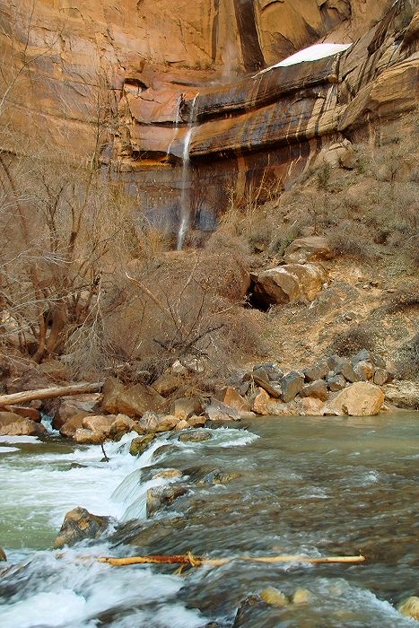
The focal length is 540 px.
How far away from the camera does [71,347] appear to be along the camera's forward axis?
10.4 meters

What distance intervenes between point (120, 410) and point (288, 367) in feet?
14.2

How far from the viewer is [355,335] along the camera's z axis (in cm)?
1164

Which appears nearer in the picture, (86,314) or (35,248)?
(35,248)

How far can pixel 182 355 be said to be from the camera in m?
10.4

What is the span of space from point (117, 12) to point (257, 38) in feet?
25.2

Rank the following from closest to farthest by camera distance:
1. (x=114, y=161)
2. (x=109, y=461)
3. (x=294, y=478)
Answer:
1. (x=294, y=478)
2. (x=109, y=461)
3. (x=114, y=161)

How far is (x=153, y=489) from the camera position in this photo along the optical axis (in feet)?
15.6

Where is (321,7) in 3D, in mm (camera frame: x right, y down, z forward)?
(5764, -15746, 27781)

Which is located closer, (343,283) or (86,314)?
(86,314)

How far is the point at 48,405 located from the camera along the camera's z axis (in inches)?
391

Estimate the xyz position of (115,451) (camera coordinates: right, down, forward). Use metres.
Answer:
(-1.31, 1.92, 7.54)

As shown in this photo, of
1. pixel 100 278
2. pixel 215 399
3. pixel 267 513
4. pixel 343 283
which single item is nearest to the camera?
pixel 267 513

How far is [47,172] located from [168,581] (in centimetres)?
981

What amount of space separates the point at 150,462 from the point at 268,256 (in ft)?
37.0

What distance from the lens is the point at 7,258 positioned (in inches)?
400

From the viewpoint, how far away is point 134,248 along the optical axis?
1273cm

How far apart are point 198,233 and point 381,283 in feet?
36.1

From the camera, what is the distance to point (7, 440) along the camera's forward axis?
8.38 meters

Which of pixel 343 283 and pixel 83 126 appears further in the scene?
pixel 83 126

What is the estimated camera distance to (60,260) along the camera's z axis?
10531mm

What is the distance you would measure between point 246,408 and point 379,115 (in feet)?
44.2

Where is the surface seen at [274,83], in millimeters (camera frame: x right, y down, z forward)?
(2883, -10270, 24125)
